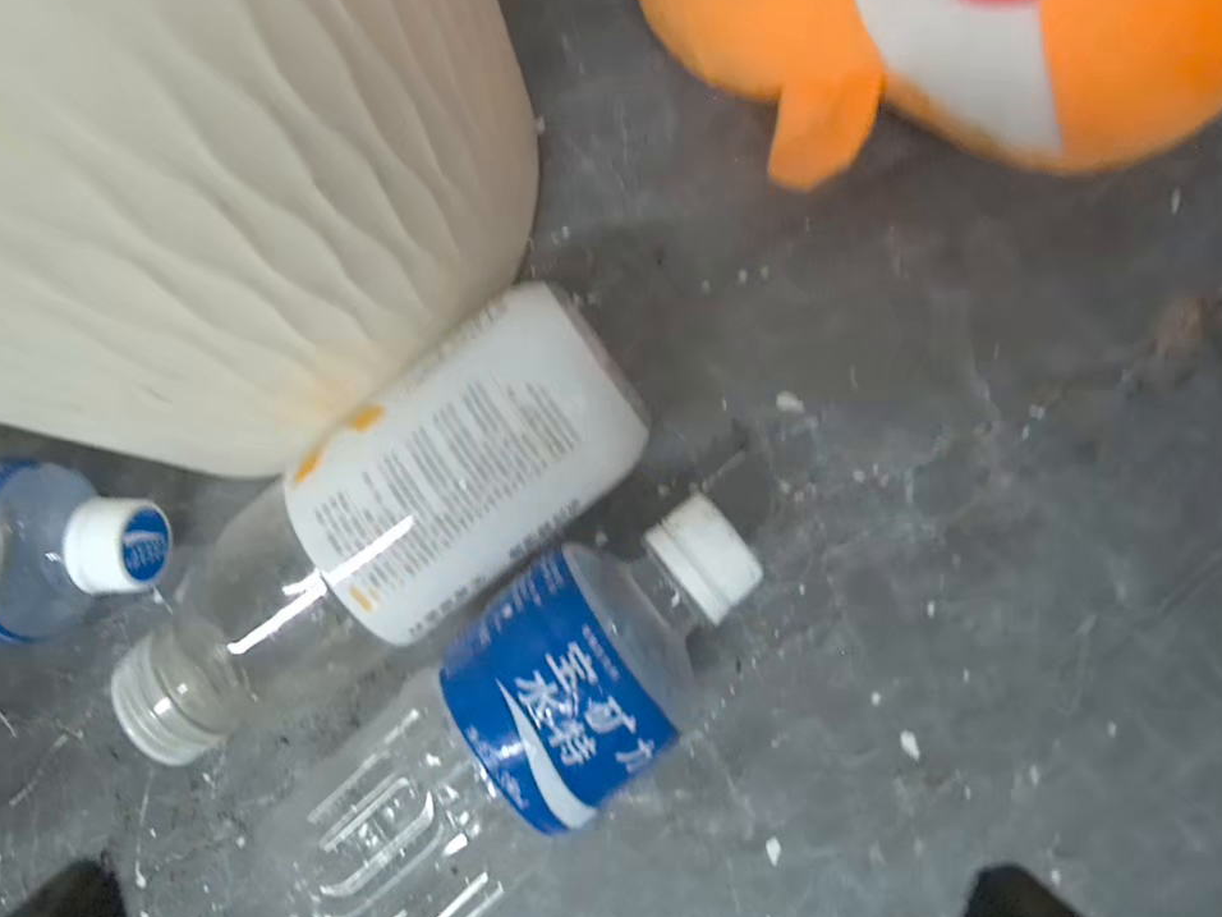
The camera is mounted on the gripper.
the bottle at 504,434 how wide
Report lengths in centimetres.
About 6.2 cm
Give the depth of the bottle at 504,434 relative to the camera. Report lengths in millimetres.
About 247 mm
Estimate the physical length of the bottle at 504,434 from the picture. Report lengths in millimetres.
About 186 mm
